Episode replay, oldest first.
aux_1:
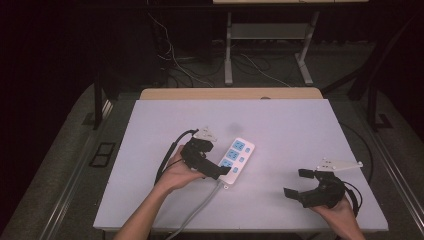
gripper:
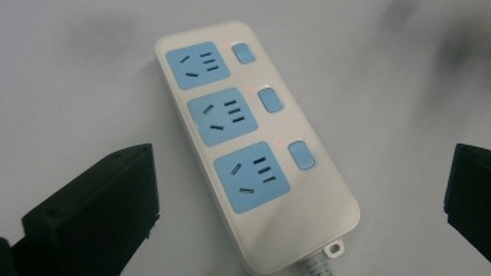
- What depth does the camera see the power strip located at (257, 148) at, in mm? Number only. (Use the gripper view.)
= 177
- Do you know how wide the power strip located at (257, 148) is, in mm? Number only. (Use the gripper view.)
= 70
